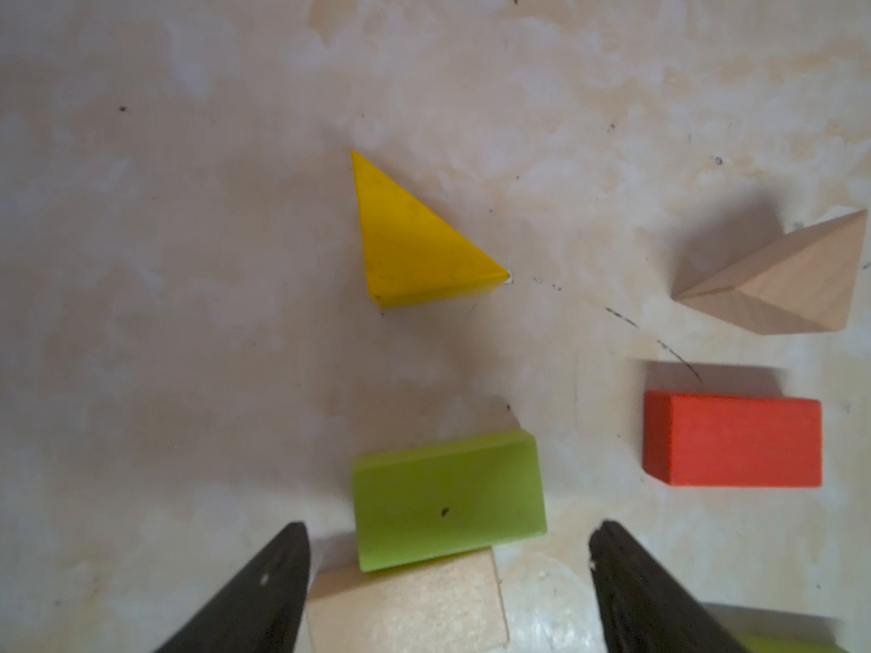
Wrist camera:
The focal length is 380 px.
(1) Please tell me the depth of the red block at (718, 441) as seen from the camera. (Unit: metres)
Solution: 0.130 metres.
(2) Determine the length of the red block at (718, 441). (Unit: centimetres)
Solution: 6.2 centimetres.
